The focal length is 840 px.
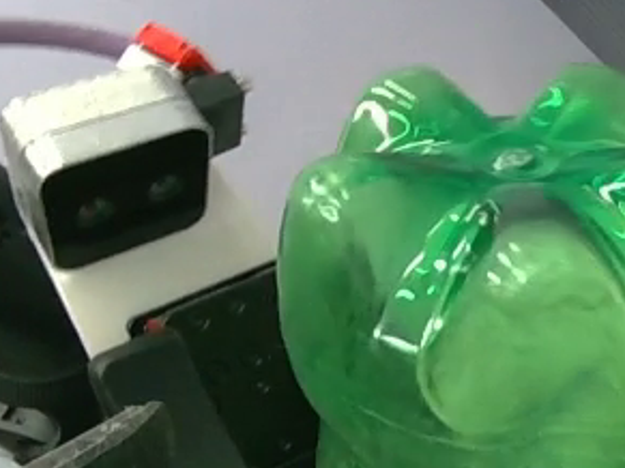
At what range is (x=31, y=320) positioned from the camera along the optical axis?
0.273 m

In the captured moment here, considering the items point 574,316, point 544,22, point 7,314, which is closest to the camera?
point 574,316

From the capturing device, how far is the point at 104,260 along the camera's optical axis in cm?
22.6

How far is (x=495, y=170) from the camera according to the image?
0.374ft

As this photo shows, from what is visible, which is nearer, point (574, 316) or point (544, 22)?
point (574, 316)

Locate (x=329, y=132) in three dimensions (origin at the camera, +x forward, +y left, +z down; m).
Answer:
(0.801, -0.018, -0.094)

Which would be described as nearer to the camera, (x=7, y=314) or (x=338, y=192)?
(x=338, y=192)

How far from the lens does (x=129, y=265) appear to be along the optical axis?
0.744 ft

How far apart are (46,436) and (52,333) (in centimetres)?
7.6

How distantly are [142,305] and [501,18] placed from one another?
26.06 inches

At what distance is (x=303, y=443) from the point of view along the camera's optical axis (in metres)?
0.230

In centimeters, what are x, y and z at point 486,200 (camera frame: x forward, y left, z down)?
(10.6, -2.2, -0.4)

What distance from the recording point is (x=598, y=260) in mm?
99

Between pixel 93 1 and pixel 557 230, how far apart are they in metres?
0.691

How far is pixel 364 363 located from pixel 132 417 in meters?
0.048

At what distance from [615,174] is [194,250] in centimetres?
14.3

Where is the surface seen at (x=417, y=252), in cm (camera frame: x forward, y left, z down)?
(10.6, -1.3, 0.2)

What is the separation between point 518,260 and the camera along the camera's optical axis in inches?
3.85

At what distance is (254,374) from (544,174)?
0.130 m

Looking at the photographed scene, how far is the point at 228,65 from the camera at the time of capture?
0.766 m

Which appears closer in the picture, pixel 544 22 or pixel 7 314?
pixel 7 314

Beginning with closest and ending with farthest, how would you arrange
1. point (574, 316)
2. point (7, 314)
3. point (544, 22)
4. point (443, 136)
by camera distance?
point (574, 316)
point (443, 136)
point (7, 314)
point (544, 22)

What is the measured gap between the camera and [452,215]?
0.346 ft
